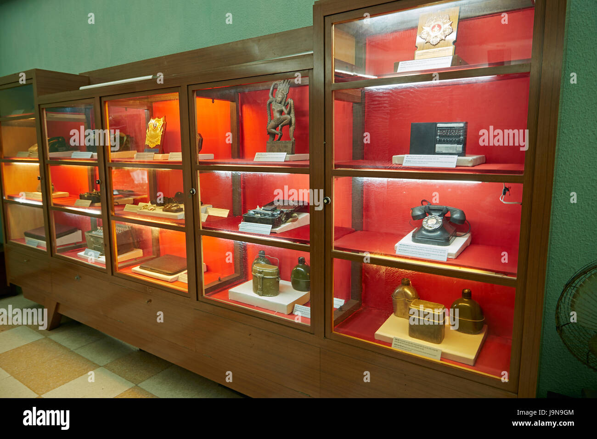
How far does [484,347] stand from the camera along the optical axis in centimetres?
188

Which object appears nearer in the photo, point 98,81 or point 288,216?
point 288,216

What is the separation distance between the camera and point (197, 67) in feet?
10.1

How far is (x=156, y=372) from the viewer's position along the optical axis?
9.89ft

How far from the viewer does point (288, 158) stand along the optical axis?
2.23 metres

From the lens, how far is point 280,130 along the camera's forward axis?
2342mm

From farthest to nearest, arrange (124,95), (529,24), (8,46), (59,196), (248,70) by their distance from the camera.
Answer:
(8,46), (59,196), (124,95), (248,70), (529,24)

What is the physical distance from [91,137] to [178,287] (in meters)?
1.49

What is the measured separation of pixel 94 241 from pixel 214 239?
1.38m

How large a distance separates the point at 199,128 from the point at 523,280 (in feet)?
6.30

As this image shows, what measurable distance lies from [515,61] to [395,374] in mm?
1411

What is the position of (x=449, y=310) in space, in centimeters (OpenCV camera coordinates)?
(76, 46, 205)

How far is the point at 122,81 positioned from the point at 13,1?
9.29ft

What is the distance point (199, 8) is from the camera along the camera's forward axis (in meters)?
3.11

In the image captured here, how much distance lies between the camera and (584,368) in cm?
201

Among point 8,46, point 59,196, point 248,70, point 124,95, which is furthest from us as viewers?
point 8,46

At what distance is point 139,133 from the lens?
307cm

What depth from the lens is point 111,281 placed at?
124 inches

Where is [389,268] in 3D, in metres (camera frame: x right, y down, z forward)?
(0.47, 0.25, 2.12)

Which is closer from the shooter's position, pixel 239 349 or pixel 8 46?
pixel 239 349

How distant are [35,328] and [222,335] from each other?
2.43 m

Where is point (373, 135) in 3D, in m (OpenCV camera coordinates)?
(0.39, -0.44, 2.16)

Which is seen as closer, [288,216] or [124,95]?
[288,216]
